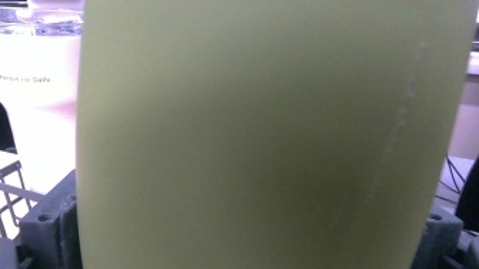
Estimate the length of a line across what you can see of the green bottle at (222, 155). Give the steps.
Real size ≈ 6.4 cm
Opposite edges: (77, 155), (442, 155)
Size in the image = 442 - 77 = 365 px
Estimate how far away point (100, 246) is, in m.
0.063
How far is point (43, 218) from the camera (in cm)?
7.2
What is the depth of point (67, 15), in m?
0.223
